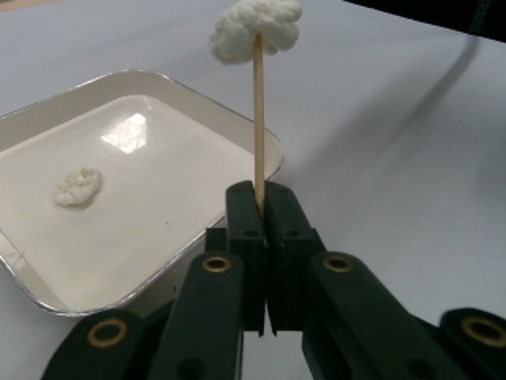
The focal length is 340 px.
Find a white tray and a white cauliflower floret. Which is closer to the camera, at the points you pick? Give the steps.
White tray: pixel (130, 125), depth ≈ 23.4 cm
White cauliflower floret: pixel (76, 189), depth ≈ 18.1 cm
Comparison: 18.1 < 23.4
Answer: white cauliflower floret
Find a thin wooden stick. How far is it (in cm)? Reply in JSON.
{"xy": [255, 51], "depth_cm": 10.4}
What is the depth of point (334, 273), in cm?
6.5
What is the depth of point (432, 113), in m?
0.26
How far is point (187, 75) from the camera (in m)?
0.29
